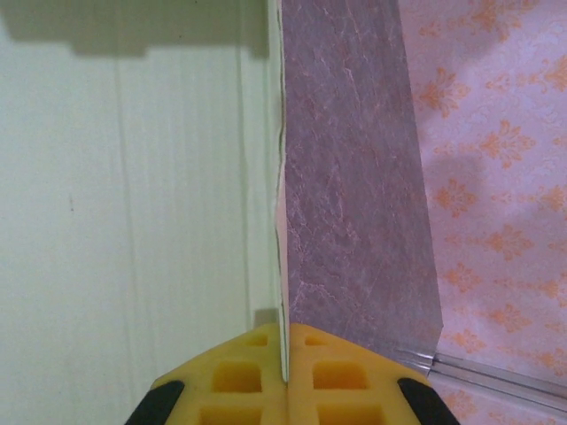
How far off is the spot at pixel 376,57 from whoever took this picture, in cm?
Close to 34.0 cm.
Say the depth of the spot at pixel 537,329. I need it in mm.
Approximately 509 mm.
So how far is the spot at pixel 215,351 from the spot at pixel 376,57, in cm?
Looks like 33.7 cm.
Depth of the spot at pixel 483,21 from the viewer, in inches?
Close to 13.9 in.
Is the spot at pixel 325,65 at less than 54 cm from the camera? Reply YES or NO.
YES
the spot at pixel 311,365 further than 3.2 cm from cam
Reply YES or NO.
YES
